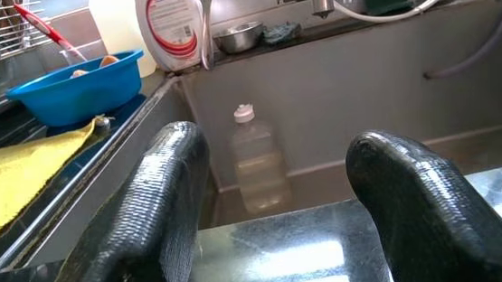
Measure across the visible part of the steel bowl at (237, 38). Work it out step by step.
Physical size ≈ 7.2 cm
Edge pixels: (218, 45), (262, 31)
Apparent size = √((262 - 218)² + (45 - 31)²) = 46 px
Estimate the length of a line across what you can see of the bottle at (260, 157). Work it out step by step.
Physical size ≈ 7.4 cm
Edge pixels: (235, 163), (281, 153)
Apparent size = √((281 - 235)² + (163 - 153)²) = 47 px
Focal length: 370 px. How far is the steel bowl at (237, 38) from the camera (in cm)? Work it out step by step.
Distance from the camera = focal length · physical size / apparent size = 370 · 7.2 / 46 = 57.9 cm
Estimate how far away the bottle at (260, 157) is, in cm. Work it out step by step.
Distance from the camera = focal length · physical size / apparent size = 370 · 7.4 / 47 = 58.3 cm
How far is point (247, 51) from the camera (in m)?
0.570
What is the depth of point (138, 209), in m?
0.061
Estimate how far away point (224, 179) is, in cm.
61.9
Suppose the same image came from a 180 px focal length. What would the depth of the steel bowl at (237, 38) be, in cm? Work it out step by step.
Distance from the camera = focal length · physical size / apparent size = 180 · 7.2 / 46 = 28.2 cm
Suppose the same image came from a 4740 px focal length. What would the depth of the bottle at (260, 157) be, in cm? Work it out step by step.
Distance from the camera = focal length · physical size / apparent size = 4740 · 7.4 / 47 = 746.3 cm
